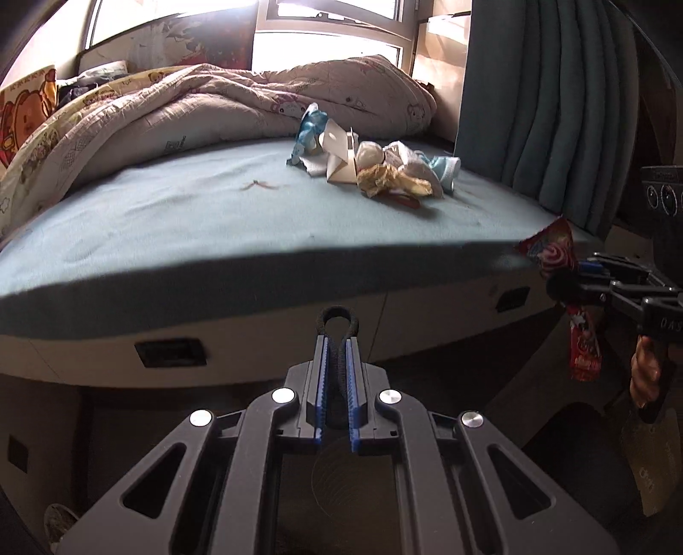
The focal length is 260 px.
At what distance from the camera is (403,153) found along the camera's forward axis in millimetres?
288

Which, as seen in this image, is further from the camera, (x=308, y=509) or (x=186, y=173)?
(x=308, y=509)

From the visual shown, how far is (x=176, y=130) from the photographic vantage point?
0.406 meters

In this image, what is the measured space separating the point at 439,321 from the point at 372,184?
18.2 cm

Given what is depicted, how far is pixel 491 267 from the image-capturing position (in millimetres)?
217

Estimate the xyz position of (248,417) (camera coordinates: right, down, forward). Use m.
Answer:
(-0.027, 0.040, 0.068)

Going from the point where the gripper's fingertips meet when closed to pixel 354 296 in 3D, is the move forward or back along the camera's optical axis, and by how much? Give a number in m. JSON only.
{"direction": "forward", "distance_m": 0.056}

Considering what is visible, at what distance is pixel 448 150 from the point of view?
2.253 ft

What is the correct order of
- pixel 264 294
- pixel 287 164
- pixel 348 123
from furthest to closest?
1. pixel 348 123
2. pixel 287 164
3. pixel 264 294

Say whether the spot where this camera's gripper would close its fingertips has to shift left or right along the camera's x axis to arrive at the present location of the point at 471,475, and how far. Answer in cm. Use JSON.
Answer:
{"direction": "right", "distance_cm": 3.3}

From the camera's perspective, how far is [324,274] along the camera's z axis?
0.178 meters

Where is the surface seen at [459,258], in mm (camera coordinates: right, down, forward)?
(103, -22, 208)

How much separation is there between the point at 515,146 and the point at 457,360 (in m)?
0.740

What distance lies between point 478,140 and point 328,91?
376mm

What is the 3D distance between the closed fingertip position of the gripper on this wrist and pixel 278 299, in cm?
6.5

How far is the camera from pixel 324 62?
513 millimetres

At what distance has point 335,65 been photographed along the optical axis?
1.661 ft

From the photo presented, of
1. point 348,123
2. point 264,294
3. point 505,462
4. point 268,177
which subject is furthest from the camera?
point 348,123

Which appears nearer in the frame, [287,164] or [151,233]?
[151,233]

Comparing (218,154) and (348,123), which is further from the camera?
(348,123)

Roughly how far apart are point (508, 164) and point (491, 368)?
617mm

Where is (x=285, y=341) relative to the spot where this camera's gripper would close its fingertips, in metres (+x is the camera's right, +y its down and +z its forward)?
(-0.052, 0.022, 0.122)

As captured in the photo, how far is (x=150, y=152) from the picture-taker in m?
0.394

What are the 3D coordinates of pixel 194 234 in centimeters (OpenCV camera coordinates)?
(-11.1, -3.8, 17.8)

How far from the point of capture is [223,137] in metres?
0.490

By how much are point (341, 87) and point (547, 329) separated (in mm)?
808

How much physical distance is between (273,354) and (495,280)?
0.924 ft
